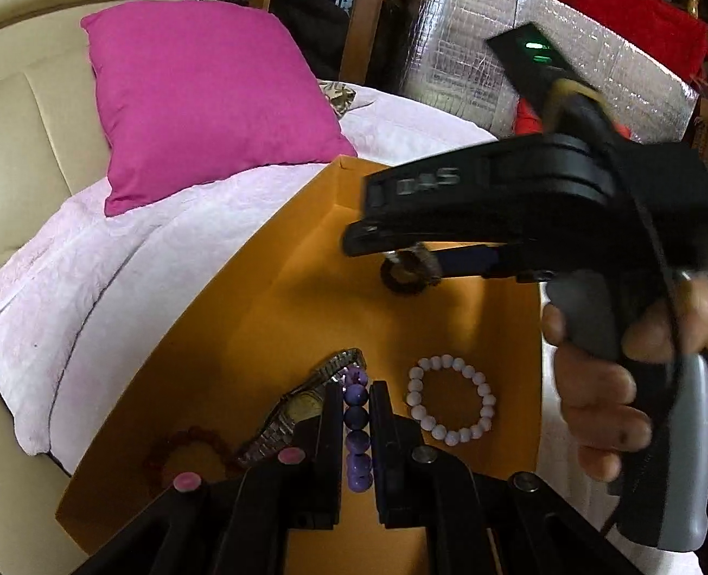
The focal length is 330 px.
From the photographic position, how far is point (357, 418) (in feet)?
0.40

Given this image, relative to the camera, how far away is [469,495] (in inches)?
2.37

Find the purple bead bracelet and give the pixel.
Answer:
[357,435]

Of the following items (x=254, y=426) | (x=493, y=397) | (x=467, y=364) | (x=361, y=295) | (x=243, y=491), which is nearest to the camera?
(x=243, y=491)

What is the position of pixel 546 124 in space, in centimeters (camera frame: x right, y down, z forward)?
(7.0, -6.0, 9.6)

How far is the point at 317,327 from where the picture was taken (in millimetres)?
240

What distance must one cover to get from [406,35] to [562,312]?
3.701ft

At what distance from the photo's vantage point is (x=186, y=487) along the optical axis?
0.06m

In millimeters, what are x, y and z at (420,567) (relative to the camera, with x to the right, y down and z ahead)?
(38, 152, 133)

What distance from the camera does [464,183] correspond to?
0.10 metres

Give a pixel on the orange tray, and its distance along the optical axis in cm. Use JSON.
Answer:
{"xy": [460, 324], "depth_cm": 25.9}

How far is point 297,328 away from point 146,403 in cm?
12.0

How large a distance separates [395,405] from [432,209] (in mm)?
140

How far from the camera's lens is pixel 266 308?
0.811ft

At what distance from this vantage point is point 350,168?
1.069 ft

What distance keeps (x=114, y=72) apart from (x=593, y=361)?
21.02 inches

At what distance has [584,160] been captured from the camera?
7.3 cm

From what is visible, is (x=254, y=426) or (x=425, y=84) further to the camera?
(x=425, y=84)

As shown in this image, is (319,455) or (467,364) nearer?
(319,455)
